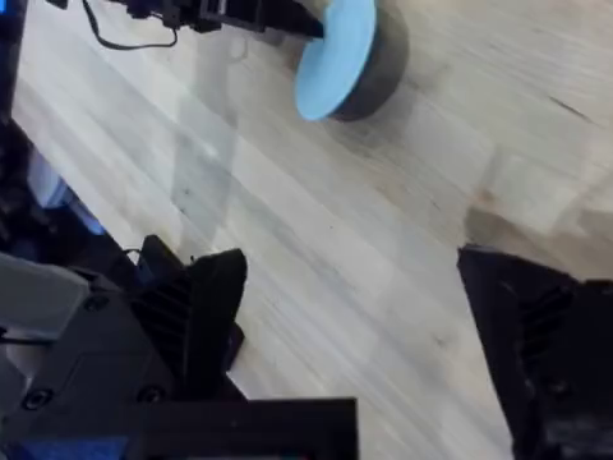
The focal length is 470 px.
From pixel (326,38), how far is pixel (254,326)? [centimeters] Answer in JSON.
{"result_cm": 31.8}

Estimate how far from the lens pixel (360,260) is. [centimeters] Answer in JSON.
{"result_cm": 43.5}

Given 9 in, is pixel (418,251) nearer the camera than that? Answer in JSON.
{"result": false}

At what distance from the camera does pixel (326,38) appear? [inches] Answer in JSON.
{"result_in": 16.4}

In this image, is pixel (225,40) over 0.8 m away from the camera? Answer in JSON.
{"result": false}

